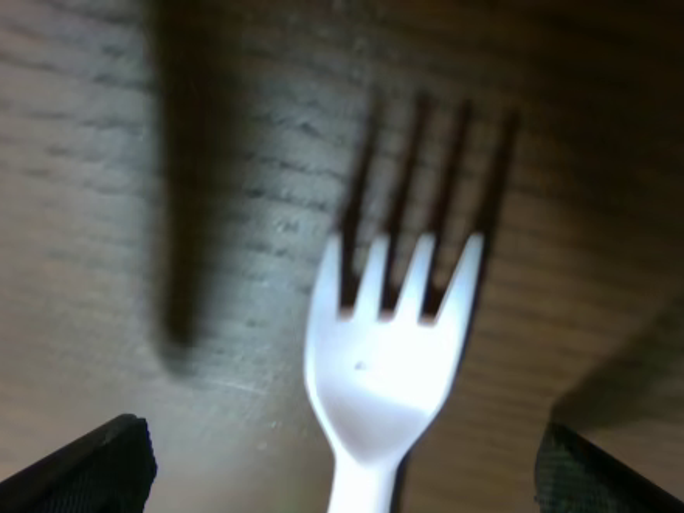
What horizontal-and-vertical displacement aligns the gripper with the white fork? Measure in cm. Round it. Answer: right: 1; up: 2
